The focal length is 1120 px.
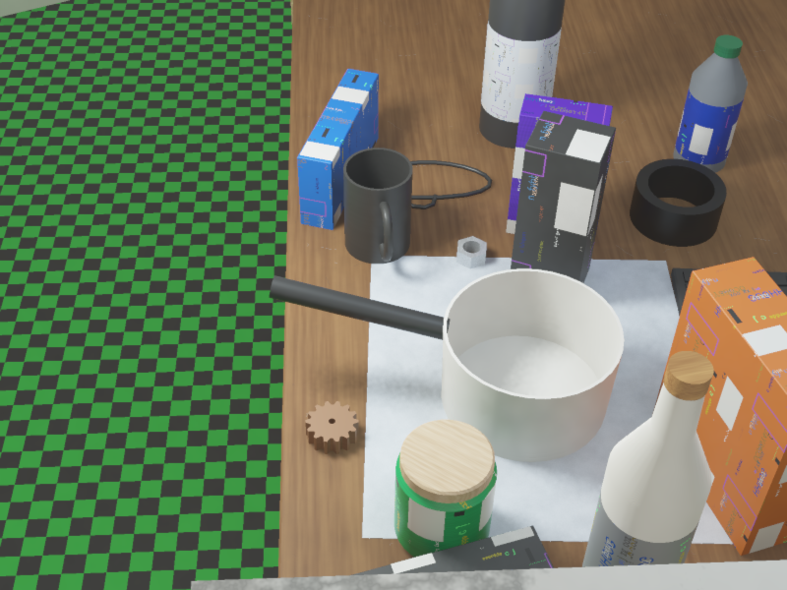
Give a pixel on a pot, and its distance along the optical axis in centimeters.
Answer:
(509, 352), 116.3 centimeters

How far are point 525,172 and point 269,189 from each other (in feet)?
5.589

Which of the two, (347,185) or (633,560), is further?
(347,185)

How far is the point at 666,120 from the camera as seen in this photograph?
1470mm

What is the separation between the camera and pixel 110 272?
8.336 feet

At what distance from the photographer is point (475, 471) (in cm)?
92.7

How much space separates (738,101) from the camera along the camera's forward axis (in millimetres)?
1323

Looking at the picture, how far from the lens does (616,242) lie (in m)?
1.296

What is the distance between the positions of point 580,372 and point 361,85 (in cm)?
44.8

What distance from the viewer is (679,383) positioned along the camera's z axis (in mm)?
745

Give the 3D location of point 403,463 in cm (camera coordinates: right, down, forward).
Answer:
(0.9, 14.0, 93.1)

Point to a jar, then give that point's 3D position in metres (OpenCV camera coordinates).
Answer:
(444, 487), at (0.041, 0.156, 0.915)

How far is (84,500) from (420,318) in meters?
1.250

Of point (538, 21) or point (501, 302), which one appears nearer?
point (501, 302)

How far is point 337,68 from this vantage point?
1546 millimetres

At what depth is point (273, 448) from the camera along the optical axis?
7.189 feet

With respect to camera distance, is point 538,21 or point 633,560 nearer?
point 633,560

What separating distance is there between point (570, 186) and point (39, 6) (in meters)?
2.671

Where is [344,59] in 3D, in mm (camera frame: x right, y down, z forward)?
(-68, -327, 1562)
